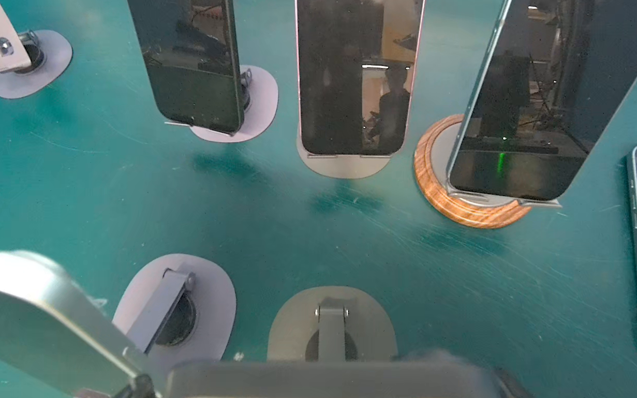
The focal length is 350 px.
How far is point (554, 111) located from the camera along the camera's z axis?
183mm

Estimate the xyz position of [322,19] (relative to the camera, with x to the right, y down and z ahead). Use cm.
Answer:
(0.2, -9.3, 19.2)

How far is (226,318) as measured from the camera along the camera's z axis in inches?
9.25

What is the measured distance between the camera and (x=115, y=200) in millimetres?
277

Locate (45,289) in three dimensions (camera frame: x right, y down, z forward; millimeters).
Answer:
(-63, 20, 80)

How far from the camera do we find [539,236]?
0.251 metres

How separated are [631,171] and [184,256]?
335 millimetres

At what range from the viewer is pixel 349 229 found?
0.852 feet

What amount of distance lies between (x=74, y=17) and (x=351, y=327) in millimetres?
419

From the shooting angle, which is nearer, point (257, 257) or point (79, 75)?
point (257, 257)

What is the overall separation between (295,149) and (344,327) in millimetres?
139

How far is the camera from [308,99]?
0.716 feet

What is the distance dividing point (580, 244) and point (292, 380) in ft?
0.850

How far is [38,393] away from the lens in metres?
0.222

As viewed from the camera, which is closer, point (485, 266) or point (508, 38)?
point (508, 38)

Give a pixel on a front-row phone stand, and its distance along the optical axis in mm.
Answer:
(177, 304), 233 mm

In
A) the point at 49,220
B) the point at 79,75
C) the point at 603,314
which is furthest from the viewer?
the point at 79,75

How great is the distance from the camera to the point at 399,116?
0.737ft

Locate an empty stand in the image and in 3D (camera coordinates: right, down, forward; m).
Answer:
[332, 333], at (0.008, 0.076, 0.213)
